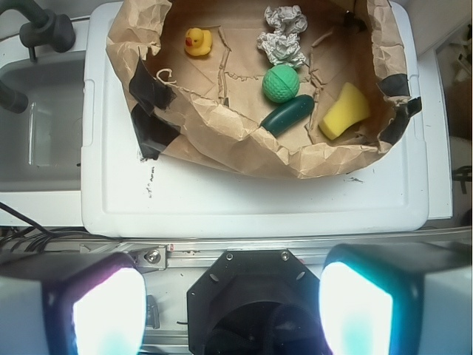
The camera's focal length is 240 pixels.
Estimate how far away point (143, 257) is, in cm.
25.7
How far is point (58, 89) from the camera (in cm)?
29.8
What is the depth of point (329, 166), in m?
0.166
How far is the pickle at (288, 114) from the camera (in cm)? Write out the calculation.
Physical size ≈ 2.6 cm
Endpoints: (281, 104), (294, 124)
Size in the image = sqrt((294 - 281)^2 + (124 - 104)^2) = 24 px
Depth = focal length * physical size / size in the image = 240 * 2.6 / 24 = 26.0 cm
